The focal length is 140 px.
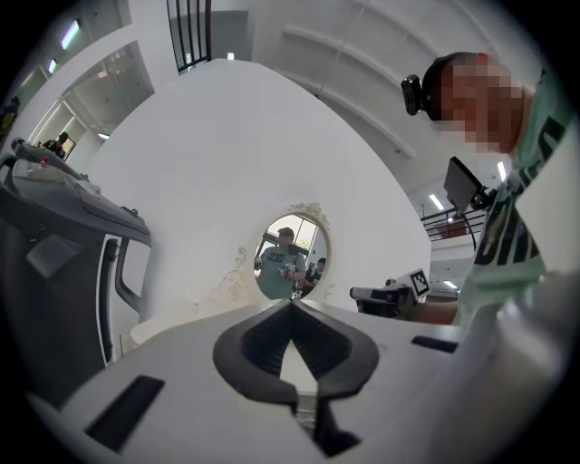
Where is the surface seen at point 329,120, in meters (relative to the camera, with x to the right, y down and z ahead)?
(0.431, -1.227, 1.218)

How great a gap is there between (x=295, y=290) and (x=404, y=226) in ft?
4.145

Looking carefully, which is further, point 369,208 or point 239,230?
point 369,208

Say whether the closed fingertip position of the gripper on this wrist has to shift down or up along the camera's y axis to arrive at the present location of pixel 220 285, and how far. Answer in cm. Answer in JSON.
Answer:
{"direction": "down", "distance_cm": 23.5}

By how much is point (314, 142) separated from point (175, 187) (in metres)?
1.135

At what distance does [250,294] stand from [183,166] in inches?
37.81

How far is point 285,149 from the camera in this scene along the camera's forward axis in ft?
3.156

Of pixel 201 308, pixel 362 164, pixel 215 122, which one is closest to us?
pixel 201 308

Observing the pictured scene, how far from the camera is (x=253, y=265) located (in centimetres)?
73.9

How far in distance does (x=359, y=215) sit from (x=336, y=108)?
493.3 cm

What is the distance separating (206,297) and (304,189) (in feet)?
2.976

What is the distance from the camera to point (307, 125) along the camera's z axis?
1100mm

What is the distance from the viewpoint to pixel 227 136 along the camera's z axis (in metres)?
0.876

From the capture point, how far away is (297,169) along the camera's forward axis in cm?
94.4

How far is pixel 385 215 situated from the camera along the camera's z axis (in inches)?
43.19

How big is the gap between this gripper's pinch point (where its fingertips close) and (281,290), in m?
0.732

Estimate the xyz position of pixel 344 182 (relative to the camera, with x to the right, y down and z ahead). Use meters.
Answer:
(0.448, -0.406, 1.037)

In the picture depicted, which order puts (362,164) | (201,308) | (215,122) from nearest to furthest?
(201,308) < (215,122) < (362,164)

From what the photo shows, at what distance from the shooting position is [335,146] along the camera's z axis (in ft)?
3.676

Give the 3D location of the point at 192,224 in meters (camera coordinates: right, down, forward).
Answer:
(-0.571, -0.047, 0.707)

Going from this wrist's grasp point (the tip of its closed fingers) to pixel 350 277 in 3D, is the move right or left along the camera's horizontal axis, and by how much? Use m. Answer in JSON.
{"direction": "right", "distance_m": 0.407}

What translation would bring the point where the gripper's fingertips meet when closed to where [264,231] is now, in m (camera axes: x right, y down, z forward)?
(-0.158, -0.058, 0.679)

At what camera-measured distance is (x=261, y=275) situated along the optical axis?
0.766 m

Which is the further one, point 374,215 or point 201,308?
point 374,215

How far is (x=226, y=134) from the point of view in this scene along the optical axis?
877mm

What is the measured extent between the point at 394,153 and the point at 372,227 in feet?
17.274
